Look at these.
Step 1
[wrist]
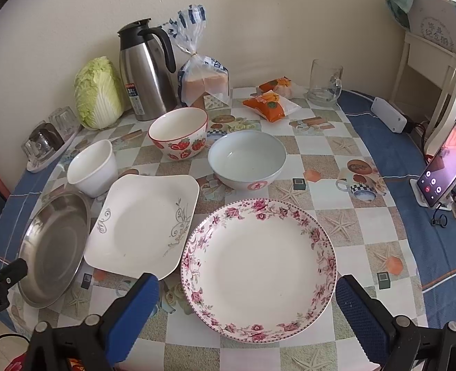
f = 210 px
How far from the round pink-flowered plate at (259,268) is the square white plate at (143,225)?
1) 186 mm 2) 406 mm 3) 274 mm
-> 1)
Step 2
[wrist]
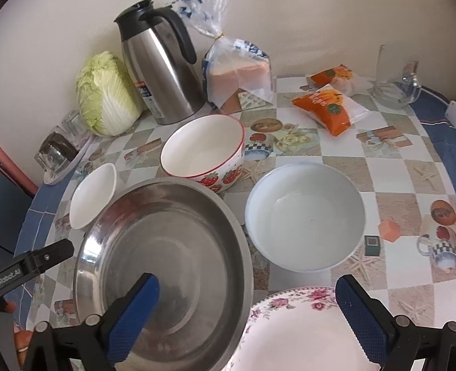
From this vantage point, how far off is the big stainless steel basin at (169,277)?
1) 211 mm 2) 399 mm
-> 1)
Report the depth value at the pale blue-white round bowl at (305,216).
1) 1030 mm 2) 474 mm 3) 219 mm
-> 3)
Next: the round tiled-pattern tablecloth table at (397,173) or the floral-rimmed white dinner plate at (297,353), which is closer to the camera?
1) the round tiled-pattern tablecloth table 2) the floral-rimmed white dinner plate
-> 2)
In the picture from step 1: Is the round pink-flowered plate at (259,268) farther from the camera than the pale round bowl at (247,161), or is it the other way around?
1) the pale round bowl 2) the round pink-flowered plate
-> 1)
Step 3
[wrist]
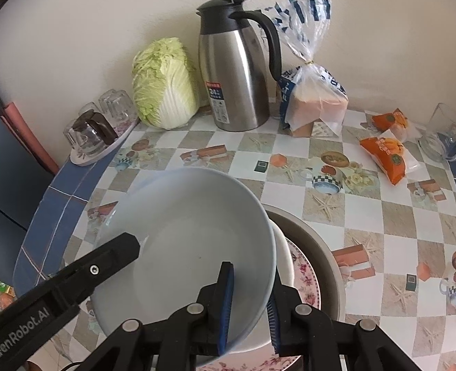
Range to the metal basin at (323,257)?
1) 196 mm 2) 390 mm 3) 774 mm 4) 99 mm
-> 1)
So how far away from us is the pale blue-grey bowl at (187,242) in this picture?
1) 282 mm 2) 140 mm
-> 2)
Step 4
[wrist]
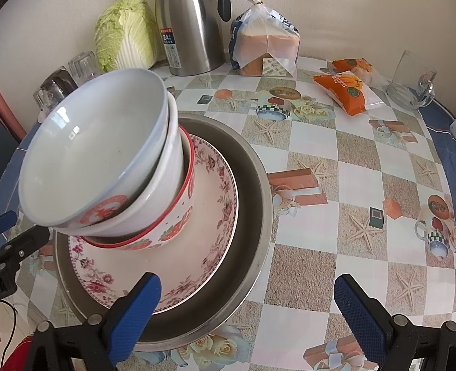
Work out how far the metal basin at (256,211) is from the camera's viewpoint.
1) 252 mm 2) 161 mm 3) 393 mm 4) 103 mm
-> 2)
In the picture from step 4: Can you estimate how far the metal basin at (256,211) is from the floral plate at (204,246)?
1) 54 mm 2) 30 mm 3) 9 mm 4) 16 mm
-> 1)
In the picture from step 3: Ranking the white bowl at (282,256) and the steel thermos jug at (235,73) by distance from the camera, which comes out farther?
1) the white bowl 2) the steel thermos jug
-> 2)
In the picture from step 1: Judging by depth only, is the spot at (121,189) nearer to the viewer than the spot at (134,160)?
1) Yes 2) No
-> 1)
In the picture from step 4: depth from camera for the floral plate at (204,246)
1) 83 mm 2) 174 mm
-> 2)
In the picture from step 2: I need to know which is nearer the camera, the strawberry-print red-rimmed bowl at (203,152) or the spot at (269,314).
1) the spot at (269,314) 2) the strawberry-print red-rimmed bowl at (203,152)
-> 1)
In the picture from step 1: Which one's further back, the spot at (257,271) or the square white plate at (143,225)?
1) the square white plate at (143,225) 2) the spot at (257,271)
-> 1)
